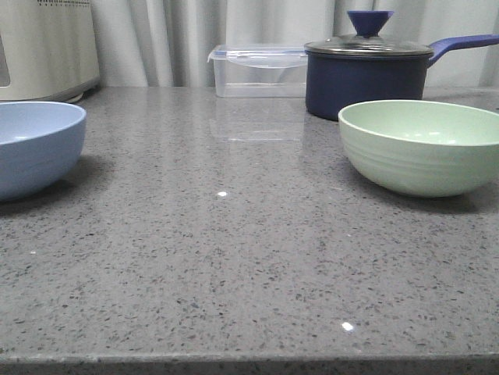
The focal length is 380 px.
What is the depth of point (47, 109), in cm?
36.1
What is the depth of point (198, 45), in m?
0.74
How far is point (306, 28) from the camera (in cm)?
72.6
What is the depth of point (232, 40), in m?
0.73
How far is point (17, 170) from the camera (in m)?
0.26
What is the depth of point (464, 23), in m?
0.73
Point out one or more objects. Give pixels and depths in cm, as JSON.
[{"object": "cream white toaster", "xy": [51, 47], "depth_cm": 52.2}, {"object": "white curtain", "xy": [143, 43], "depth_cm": 78.9}, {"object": "clear plastic food container", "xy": [267, 71], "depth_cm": 81.6}, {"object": "blue saucepan with handle", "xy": [356, 67], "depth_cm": 47.3}]
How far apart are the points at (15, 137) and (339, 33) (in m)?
0.61
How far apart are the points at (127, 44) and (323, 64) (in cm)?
40.7
